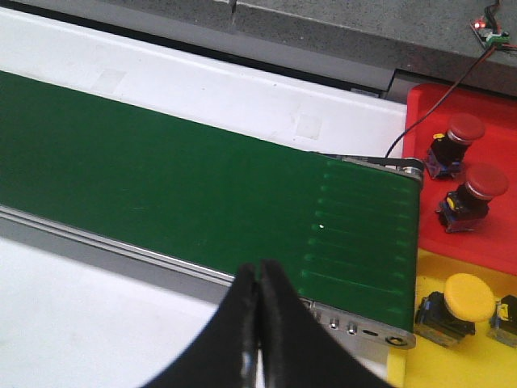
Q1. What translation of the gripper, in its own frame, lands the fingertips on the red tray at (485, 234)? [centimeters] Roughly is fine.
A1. right 24 centimeters, down 13 centimeters and forward 28 centimeters

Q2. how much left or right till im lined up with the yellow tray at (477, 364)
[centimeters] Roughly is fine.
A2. right 19 centimeters

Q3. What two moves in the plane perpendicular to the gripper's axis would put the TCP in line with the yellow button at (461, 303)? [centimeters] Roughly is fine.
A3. right 15 centimeters and down 12 centimeters

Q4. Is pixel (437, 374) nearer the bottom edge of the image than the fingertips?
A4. yes

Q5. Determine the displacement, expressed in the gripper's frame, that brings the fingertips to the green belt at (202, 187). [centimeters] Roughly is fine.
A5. left 5 centimeters, down 6 centimeters and forward 24 centimeters

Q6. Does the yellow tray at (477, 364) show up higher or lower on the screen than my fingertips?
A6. lower

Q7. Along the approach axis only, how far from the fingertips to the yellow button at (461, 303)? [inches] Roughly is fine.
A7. 6 inches

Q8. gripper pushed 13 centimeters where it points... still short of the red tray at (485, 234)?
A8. yes

